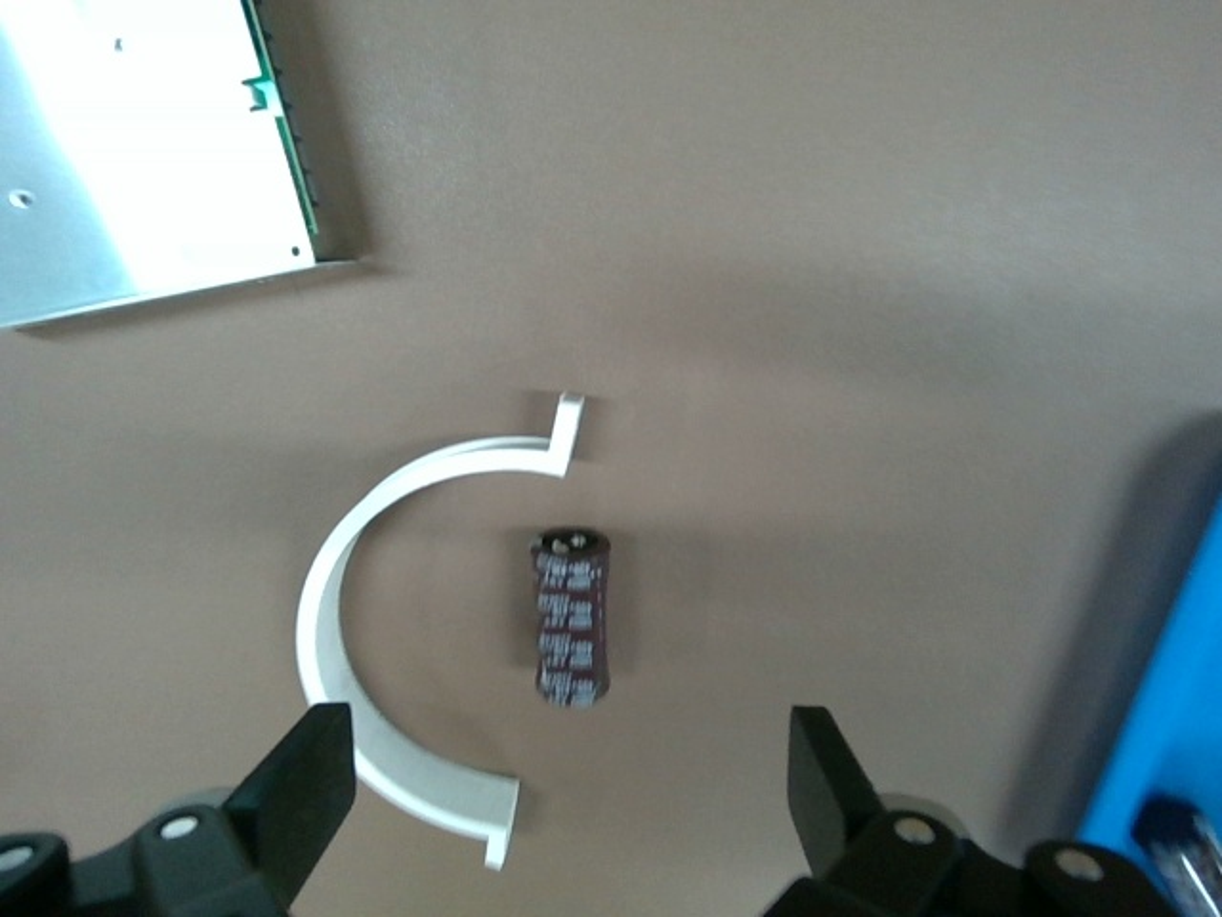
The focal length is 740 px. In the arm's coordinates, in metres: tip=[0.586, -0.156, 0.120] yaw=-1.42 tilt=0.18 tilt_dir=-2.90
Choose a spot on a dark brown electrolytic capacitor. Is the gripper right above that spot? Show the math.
Dark brown electrolytic capacitor: at (569, 558)
Going straight down, the gripper lands at: (582, 568)
Gap right in the picture ≈ -0.004 m
Gap up in the picture ≈ 0.004 m
Picture right, in the arm's axes = (cos(yaw), sin(yaw)) = (cos(-1.42), sin(-1.42)) = (0.150, -0.989)
Picture up, in the arm's axes = (-sin(yaw), cos(yaw)) = (0.989, 0.150)
Move = gap right × picture right + gap up × picture up = -0.004 × (0.150, -0.989) + 0.004 × (0.989, 0.150) = (0.003, 0.005) m
Goal = tip + move = (0.586, -0.156) + (0.003, 0.005) = (0.589, -0.151) m
Length of the move = √(0.003² + 0.005²) = 0.006 m
Lined up (within 0.02 m)? 0.006 < 0.02, so yes
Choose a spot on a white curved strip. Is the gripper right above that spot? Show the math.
White curved strip: at (464, 801)
Going straight down, the gripper lands at: (582, 568)
Gap right in the picture ≈ -0.053 m
Gap up in the picture ≈ -0.108 m
Picture right, in the arm's axes = (cos(yaw), sin(yaw)) = (cos(-1.42), sin(-1.42)) = (0.150, -0.989)
Picture up, in the arm's axes = (-sin(yaw), cos(yaw)) = (0.989, 0.150)
Move = gap right × picture right + gap up × picture up = -0.053 × (0.150, -0.989) + (-0.108) × (0.989, 0.150) = (-0.115, 0.036) m
Goal = tip + move = (0.586, -0.156) + (-0.115, 0.036) = (0.471, -0.120) m
Length of the move = √((-0.115)² + 0.036²) = 0.121 m
Lined up (within 0.02 m)? 0.121 ≥ 0.02, so no
